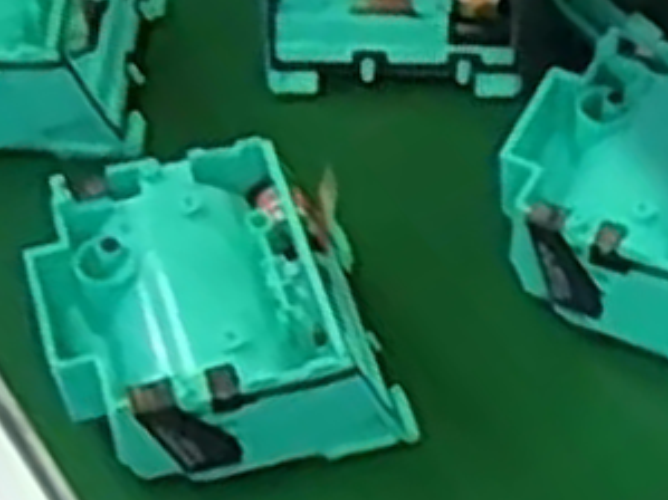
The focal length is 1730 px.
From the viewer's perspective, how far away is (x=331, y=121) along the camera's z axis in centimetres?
51.7

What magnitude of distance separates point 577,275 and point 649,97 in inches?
2.35

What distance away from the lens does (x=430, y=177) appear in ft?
1.666

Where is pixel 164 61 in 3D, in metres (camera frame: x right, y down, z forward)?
(-0.051, -0.057, 0.535)

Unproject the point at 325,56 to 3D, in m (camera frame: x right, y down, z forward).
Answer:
(-0.002, -0.056, 0.510)

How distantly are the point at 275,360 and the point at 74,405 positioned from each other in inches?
1.98

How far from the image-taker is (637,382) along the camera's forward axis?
0.447 meters

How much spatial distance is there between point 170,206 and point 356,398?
0.069 m

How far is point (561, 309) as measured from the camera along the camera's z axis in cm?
43.9

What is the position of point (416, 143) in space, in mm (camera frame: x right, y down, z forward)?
(24, -31, 511)

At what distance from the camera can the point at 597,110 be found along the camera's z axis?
17.82 inches

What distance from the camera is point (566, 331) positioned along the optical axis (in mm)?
451

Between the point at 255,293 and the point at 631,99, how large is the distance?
11.8cm

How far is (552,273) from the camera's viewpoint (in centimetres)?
43.2

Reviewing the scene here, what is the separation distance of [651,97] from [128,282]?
145 mm

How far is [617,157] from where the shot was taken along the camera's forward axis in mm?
445

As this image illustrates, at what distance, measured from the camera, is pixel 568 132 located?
17.91 inches

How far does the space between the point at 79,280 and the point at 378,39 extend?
13.1 centimetres
